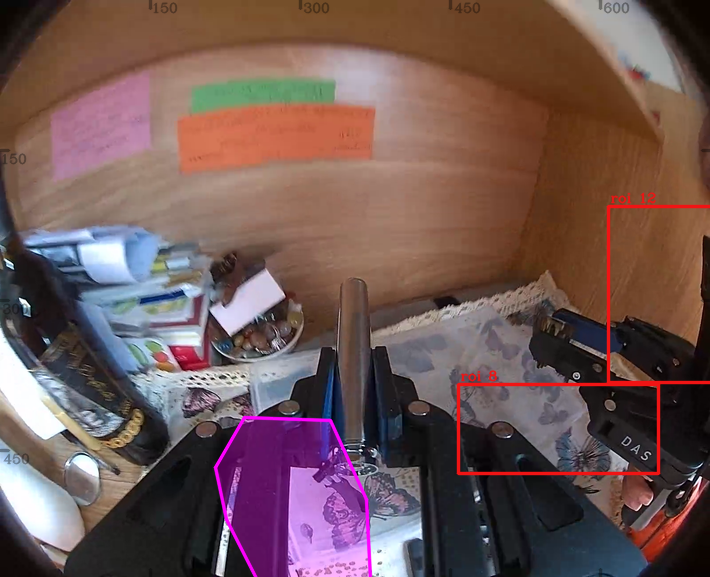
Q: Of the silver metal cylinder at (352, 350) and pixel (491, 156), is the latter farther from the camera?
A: Yes
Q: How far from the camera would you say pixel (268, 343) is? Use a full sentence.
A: Pixel (268, 343) lies at roughly 25.8 centimeters from the camera.
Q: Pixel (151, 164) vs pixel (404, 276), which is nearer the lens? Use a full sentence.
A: Of pixel (151, 164) and pixel (404, 276), the lower depth value goes to pixel (151, 164).
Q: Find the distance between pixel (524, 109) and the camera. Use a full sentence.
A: From the lens, pixel (524, 109) is about 28.9 centimeters away.
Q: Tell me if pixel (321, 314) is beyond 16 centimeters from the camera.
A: Yes
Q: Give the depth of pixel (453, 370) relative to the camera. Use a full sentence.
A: As far as I can tell, pixel (453, 370) is 29.8 centimeters from the camera.
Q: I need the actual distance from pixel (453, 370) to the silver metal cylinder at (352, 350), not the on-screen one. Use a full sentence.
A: In the real scene, pixel (453, 370) and the silver metal cylinder at (352, 350) are separated by 23.1 centimeters, point to point.
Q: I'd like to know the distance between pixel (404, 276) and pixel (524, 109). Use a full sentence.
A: As the crow flies, pixel (404, 276) to pixel (524, 109) is 33.3 centimeters.
